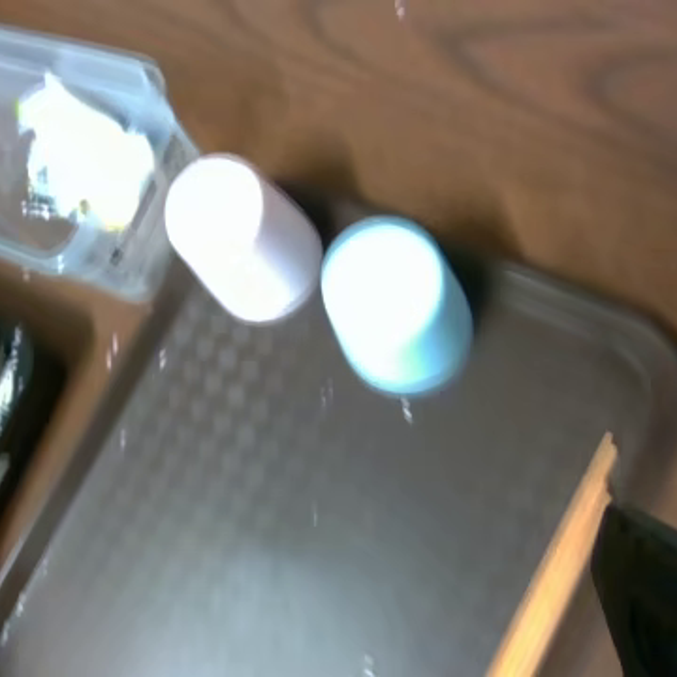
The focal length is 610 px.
Does the light-blue cup at (395, 301) measure less than 0.03 m from side to side?
Answer: no
